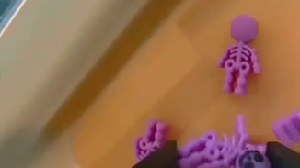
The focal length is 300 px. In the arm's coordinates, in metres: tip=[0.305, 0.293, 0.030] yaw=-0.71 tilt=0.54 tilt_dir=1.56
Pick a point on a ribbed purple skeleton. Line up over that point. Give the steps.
Ribbed purple skeleton: at (216, 155)
Going straight down, the gripper lands at: (230, 152)
Error right in the image ≈ -0.005 m
Error up in the image ≈ -0.002 m
Image right, in the arm's axes = (cos(yaw), sin(yaw)) = (cos(-0.71), sin(-0.71)) = (0.758, -0.652)
Image up, in the arm's axes = (-sin(yaw), cos(yaw)) = (0.652, 0.758)
Move = error right × image right + error up × image up = -0.005 × (0.758, -0.652) + (-0.002) × (0.652, 0.758) = (-0.005, 0.002) m
Target = tip + move = (0.305, 0.293) + (-0.005, 0.002) = (0.300, 0.295) m
Length of the move = √((-0.005)² + 0.002²) = 0.005 m
Lined up already (within 0.02 m)? 0.005 < 0.02, so yes
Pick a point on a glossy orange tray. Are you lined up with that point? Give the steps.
Glossy orange tray: at (18, 109)
Going straight down, the gripper lands at: (230, 152)
Error right in the image ≈ -0.099 m
Error up in the image ≈ 0.018 m
Image right, in the arm's axes = (cos(yaw), sin(yaw)) = (cos(-0.71), sin(-0.71)) = (0.758, -0.652)
Image up, in the arm's axes = (-sin(yaw), cos(yaw)) = (0.652, 0.758)
Move = error right × image right + error up × image up = -0.099 × (0.758, -0.652) + 0.018 × (0.652, 0.758) = (-0.063, 0.078) m
Target = tip + move = (0.305, 0.293) + (-0.063, 0.078) = (0.242, 0.371) m
Length of the move = √((-0.063)² + 0.078²) = 0.100 m
Lined up (within 0.02 m)? 0.100 ≥ 0.02, so no
